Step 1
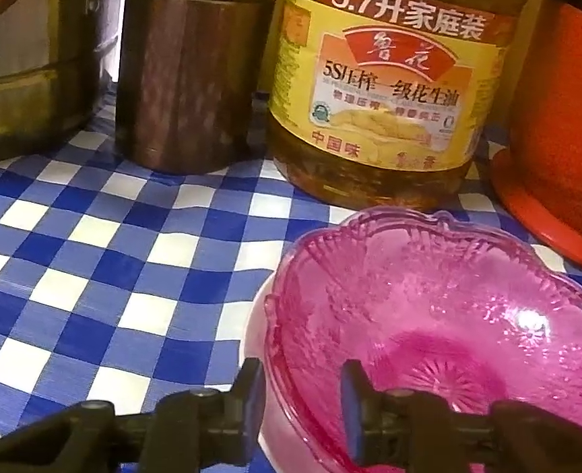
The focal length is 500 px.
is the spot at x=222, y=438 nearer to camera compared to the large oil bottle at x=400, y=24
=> yep
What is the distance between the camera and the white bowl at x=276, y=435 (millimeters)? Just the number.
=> 168
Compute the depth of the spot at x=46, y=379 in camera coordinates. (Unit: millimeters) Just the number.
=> 218
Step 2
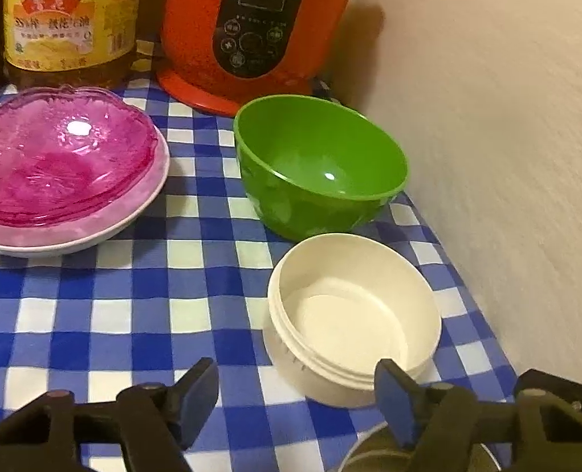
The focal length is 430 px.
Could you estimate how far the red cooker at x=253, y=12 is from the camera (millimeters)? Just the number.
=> 379
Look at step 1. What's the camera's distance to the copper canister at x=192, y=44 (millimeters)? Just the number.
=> 333
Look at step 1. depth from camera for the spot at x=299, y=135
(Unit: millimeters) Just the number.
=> 346
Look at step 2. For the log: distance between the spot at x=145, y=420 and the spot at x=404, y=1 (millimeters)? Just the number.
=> 526
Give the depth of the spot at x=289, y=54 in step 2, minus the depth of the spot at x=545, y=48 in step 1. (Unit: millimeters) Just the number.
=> 97
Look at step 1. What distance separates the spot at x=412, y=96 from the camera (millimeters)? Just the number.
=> 298
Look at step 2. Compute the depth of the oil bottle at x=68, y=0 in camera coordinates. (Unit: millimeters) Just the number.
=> 339
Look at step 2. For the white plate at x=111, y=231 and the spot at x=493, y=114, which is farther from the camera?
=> spot at x=493, y=114
